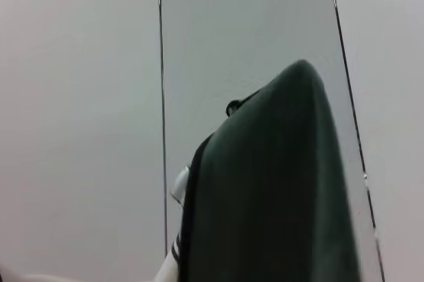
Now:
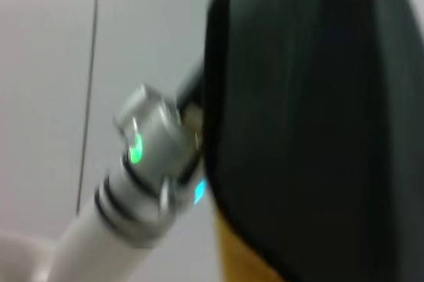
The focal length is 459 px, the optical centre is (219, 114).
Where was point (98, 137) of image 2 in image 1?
[177, 223]
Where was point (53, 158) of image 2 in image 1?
[142, 247]
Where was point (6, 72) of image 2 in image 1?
[96, 178]
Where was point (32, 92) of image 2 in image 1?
[118, 192]
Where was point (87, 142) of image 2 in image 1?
[168, 229]
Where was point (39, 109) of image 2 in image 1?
[125, 205]
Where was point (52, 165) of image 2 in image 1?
[142, 253]
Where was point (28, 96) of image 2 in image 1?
[116, 196]
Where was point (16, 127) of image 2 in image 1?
[109, 224]
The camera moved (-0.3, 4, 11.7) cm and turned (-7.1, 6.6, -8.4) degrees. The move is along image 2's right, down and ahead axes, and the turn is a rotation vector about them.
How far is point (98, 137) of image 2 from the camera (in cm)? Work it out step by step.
Match in image 1: (177, 223)
Lens distortion: small
With the camera's turn undone = (177, 223) rotated by (7.1, -6.6, 8.4) degrees = (113, 155)
Parallax in y = 155 - 137 = 18 px
Pixels from centre = 155 - 114 = 41 px
Depth = (focal length * move down - pixels from centre * move ahead) / parallax = (459 * 4 - 41 * 11.7) / 18 = (1836 - 479.7) / 18 = 1356.3 / 18 = 75.3 cm
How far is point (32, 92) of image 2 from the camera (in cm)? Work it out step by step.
Match in image 1: (118, 192)
Lens distortion: small
With the camera's turn undone = (118, 192) rotated by (7.1, -6.6, 8.4) degrees = (56, 116)
Parallax in x = 56 - 32 = 24 px
Pixels from centre = 56 - 219 = -163 px
Depth = (focal length * move right - pixels from centre * move ahead) / parallax = (459 * (-0.3) - (-163) * 11.7) / 24 = (-137.7 - (-1907.1)) / 24 = 1769.4 / 24 = 73.7 cm
